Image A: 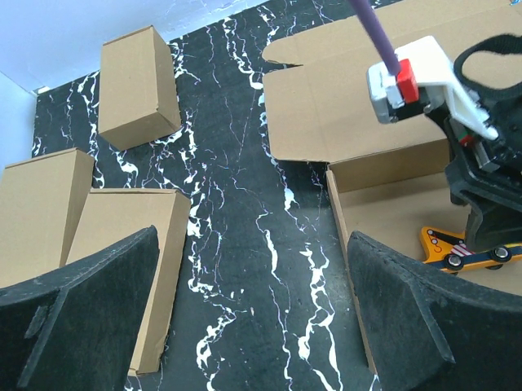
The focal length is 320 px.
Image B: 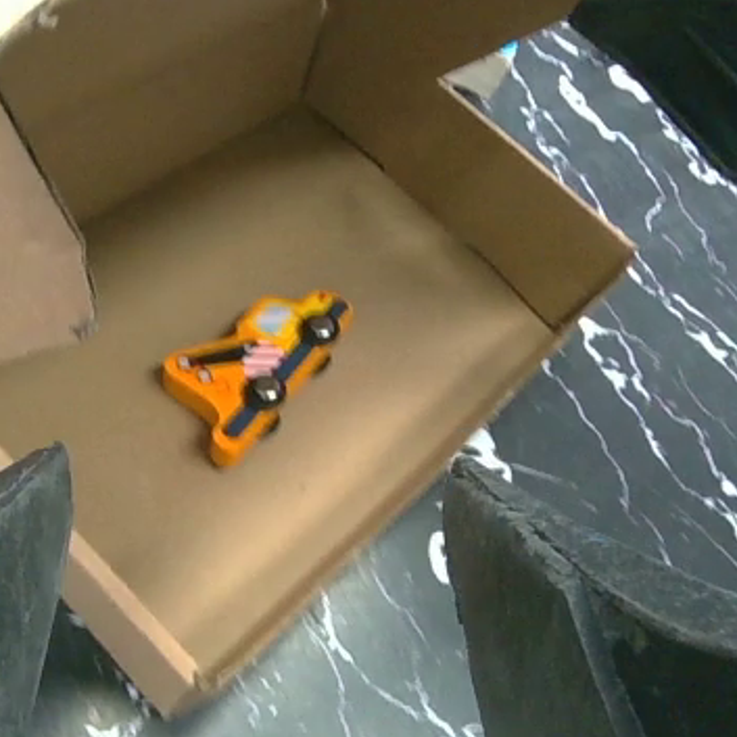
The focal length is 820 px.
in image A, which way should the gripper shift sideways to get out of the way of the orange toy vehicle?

Left

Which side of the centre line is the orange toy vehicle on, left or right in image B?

Left

